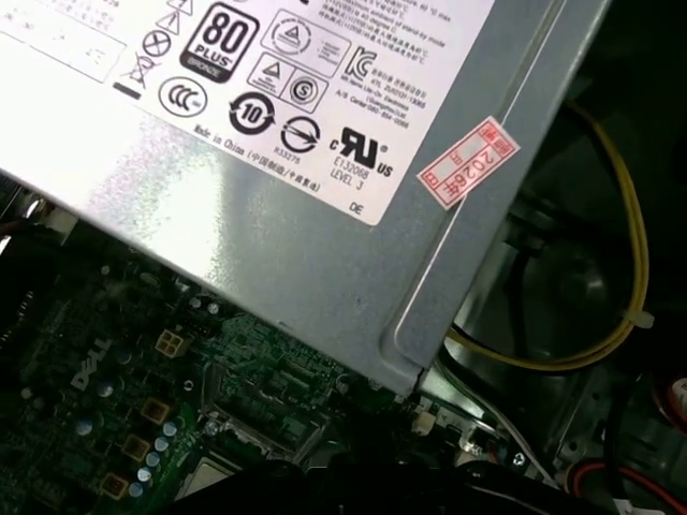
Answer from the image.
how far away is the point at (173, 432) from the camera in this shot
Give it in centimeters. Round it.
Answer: ~19 cm
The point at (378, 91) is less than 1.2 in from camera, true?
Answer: No
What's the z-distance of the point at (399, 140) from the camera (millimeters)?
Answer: ~64 mm
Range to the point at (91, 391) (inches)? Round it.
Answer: ~8 in
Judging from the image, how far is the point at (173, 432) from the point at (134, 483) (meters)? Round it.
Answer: ~0.03 m
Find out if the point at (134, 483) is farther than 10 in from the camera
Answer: No
